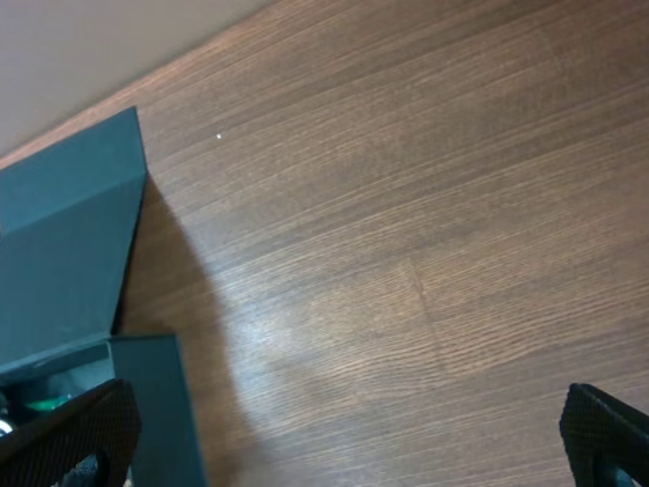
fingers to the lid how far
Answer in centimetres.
39.5
